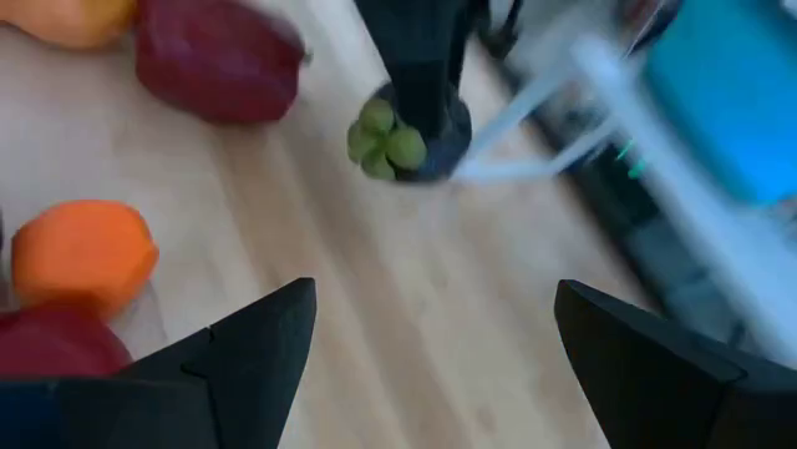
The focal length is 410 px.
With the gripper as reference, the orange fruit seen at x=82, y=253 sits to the left.
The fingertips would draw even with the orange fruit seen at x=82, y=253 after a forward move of 25 millimeters.
